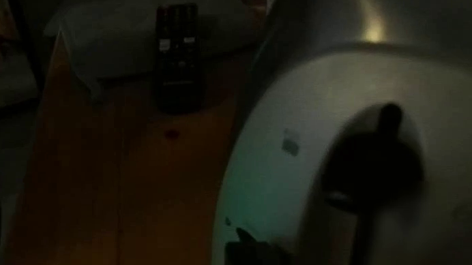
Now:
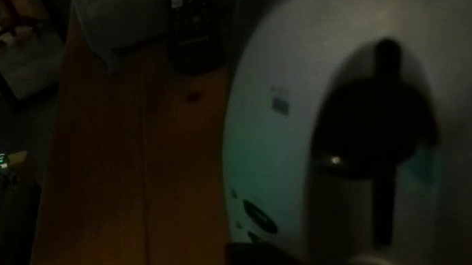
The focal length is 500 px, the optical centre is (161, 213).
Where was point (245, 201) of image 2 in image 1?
[238, 229]
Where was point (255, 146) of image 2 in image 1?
[259, 180]
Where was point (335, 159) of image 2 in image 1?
[340, 196]
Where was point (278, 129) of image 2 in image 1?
[284, 167]
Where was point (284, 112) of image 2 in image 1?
[293, 152]
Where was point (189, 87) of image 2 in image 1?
[169, 124]
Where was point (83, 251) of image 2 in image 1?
out of view
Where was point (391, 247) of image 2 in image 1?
out of view
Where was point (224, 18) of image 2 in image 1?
[205, 66]
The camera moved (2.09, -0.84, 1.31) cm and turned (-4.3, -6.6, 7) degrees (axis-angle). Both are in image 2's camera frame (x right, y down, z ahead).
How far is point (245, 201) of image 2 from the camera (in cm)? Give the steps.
Match in image 1: (238, 229)
Lens distortion: small
Without the rotation = (238, 229) rotated by (4.3, 6.6, -7) degrees = (297, 178)
Disparity in x = 297 - 245 = 52 px
Pixels from centre = 297 - 161 = 136 px
Depth = (focal length × move right - pixels from centre × move ahead) / disparity = (500 × 2.09 - 136 × 1.31) / 52 = (1045 - 178.16) / 52 = 866.84 / 52 = 16.7 cm
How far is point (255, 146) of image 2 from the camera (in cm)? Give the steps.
Match in image 1: (259, 180)
Lens distortion: small
Without the rotation = (259, 180) rotated by (4.3, 6.6, -7) degrees = (314, 125)
Disparity in x = 314 - 255 = 59 px
Pixels from centre = 314 - 161 = 153 px
Depth = (focal length × move right - pixels from centre × move ahead) / disparity = (500 × 2.09 - 153 × 1.31) / 59 = (1045 - 200.43) / 59 = 844.57 / 59 = 14.3 cm
